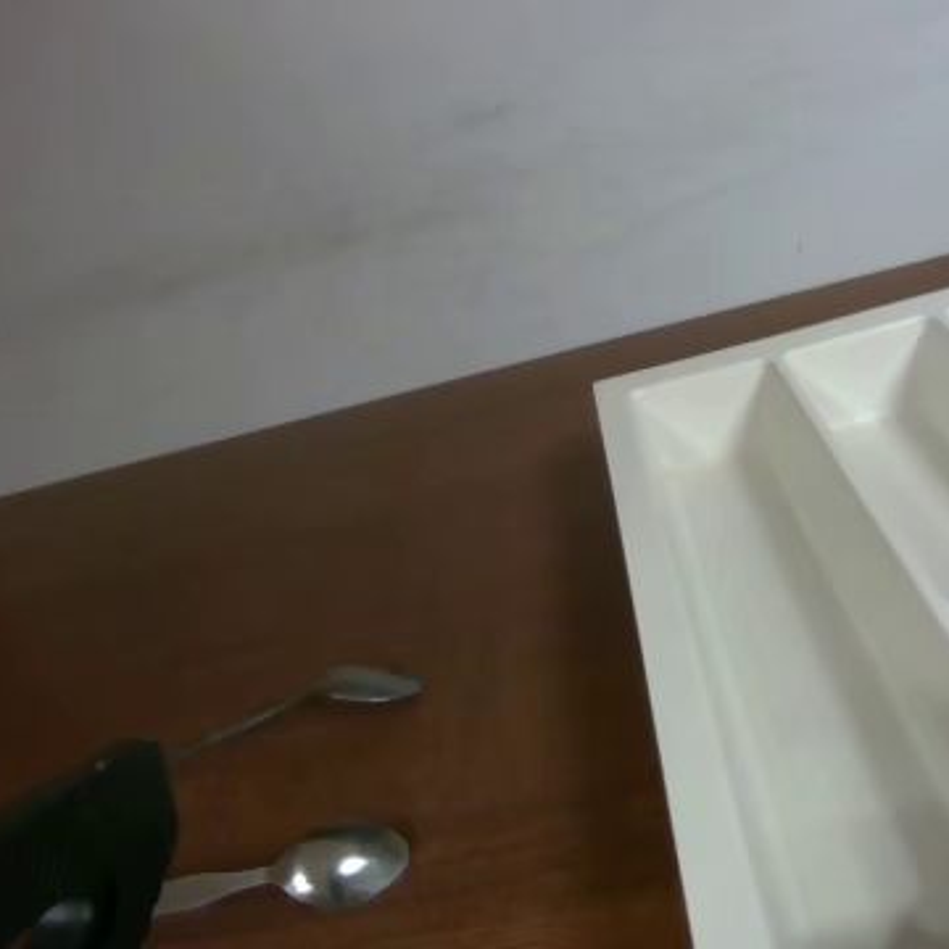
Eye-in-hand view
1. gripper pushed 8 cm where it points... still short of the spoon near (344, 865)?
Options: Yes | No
Yes
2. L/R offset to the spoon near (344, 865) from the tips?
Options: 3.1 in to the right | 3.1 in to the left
3.1 in to the left
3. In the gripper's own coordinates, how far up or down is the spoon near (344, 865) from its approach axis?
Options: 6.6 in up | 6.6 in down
6.6 in down
